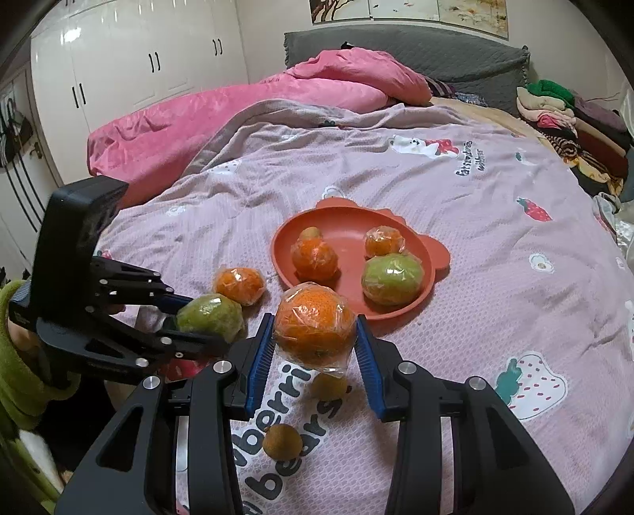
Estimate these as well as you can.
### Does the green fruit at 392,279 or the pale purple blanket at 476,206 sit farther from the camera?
The pale purple blanket sits farther back.

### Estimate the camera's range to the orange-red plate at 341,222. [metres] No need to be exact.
Estimated at 0.27 metres.

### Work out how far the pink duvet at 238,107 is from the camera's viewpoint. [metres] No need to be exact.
The camera is 0.45 metres from the pink duvet at 238,107.

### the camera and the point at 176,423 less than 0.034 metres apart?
no

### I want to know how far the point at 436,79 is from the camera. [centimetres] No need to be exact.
It's 126 centimetres away.

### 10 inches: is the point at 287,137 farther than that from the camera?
yes

